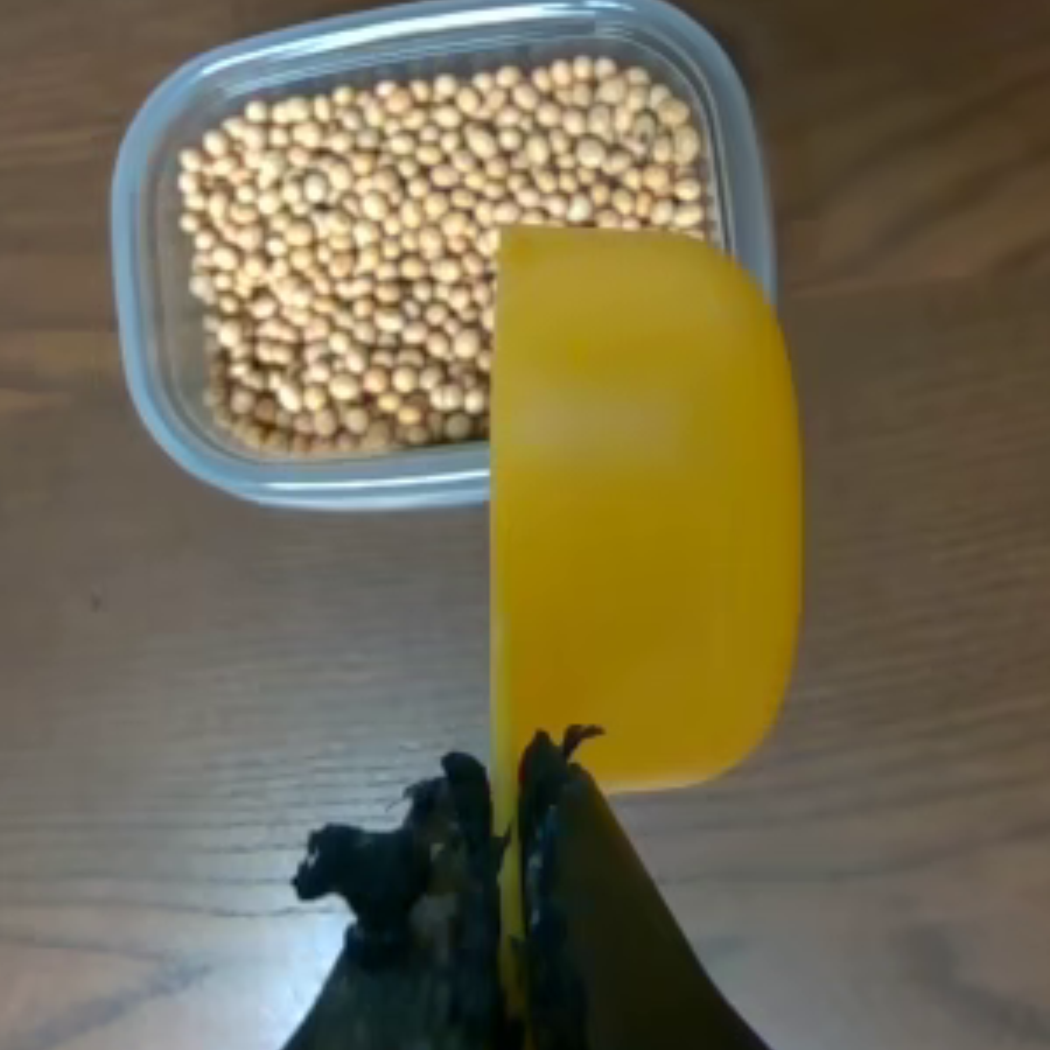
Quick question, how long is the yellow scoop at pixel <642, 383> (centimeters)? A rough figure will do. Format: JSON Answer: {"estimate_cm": 6}
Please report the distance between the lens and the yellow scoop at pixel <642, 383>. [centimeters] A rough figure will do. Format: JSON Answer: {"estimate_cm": 11}
